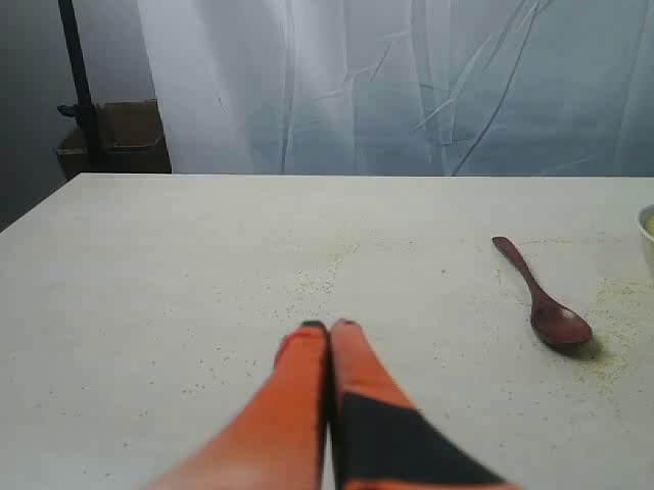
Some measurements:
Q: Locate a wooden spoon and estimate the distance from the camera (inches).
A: (542, 296), 17.1 inches
